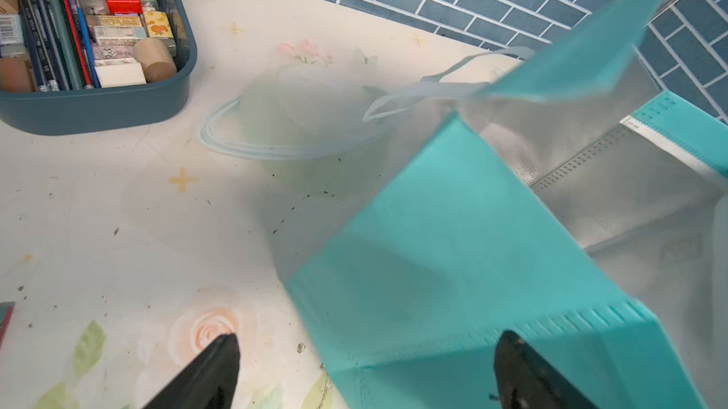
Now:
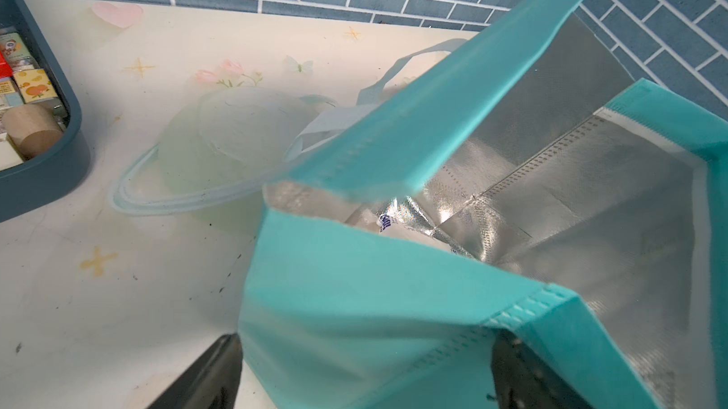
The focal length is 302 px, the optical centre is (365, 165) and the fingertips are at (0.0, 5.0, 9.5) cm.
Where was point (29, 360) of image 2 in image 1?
[121, 244]
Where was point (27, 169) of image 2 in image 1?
[149, 89]
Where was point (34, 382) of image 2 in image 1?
[123, 262]
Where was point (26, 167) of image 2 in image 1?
[149, 88]
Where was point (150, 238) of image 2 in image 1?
[224, 173]
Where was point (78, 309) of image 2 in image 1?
[162, 214]
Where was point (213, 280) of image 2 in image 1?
[269, 222]
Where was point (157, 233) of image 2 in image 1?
[230, 171]
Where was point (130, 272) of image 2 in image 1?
[205, 196]
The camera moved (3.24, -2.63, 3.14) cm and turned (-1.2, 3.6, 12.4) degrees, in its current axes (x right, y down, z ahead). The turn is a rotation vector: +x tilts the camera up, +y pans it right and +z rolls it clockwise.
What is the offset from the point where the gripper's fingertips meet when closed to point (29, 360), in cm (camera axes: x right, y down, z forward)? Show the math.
Match in image 1: (121, 244)
Lens distortion: small
Without the rotation = (121, 244) rotated by (1.2, -3.6, -12.4) degrees = (114, 296)
Disparity in x = 114 - 29 = 85 px
Pixels from centre = 114 - 365 = -251 px
Depth = (focal length × move right - pixels from centre × move ahead) / disparity = (302 × 3.24 - (-251) × 3.14) / 85 = (978.48 - (-788.14)) / 85 = 1766.62 / 85 = 20.8 cm
Right of the camera ≈ -23.4 cm
Down from the camera ≈ 12.5 cm
From the fingertips = (right, down, depth) - fingertips = (-23.4, 12.5, 20.8) - (0.0, 5.0, 9.5) = (-23.4, 7.5, 11.3) cm
Is that point where the fingertips would close? no
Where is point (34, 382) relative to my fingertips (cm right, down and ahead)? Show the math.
Match in image 1: (123, 262)
Lens distortion: small
Without the rotation = (123, 262) rotated by (1.2, -3.6, -12.4) degrees = (120, 314)
Disparity in x = 120 - 34 = 86 px
Pixels from centre = 120 - 365 = -245 px
Depth = (focal length × move right - pixels from centre × move ahead) / disparity = (302 × 3.24 - (-245) × 3.14) / 86 = (978.48 - (-769.3)) / 86 = 1747.78 / 86 = 20.3 cm
Right of the camera ≈ -22.5 cm
Down from the camera ≈ 13.7 cm
From the fingertips = (right, down, depth) - fingertips = (-22.5, 13.7, 20.3) - (0.0, 5.0, 9.5) = (-22.5, 8.7, 10.8) cm
Is that point where the fingertips would close? no
